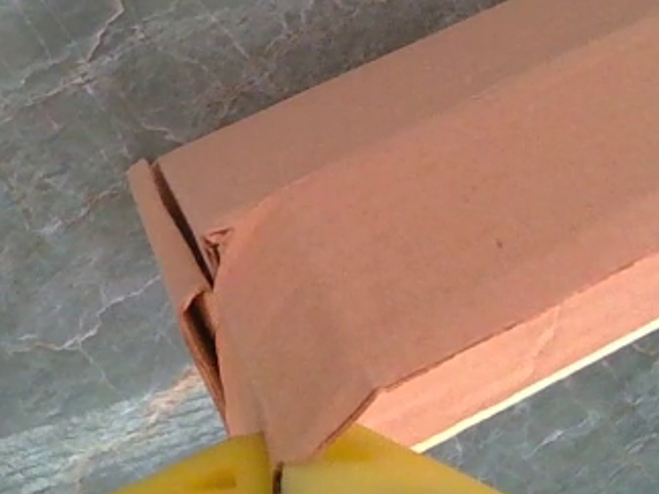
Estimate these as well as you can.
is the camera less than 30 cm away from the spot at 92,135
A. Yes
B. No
A.

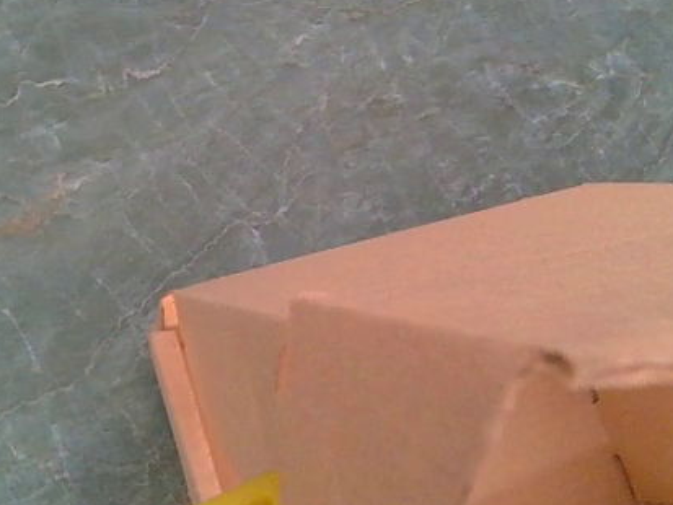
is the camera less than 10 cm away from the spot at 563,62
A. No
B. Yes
A.

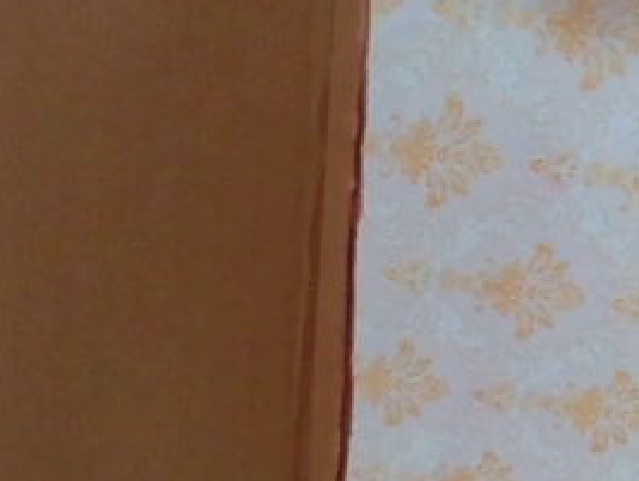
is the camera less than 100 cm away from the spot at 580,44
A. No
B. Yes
B.

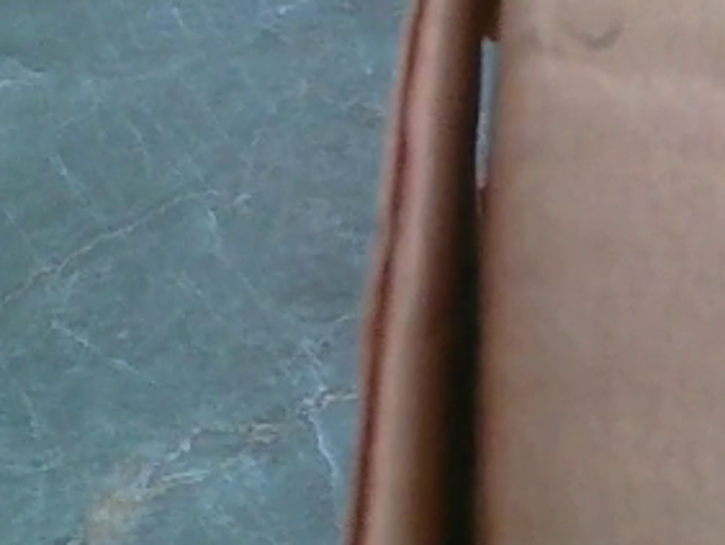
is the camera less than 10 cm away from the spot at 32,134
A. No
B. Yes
A.

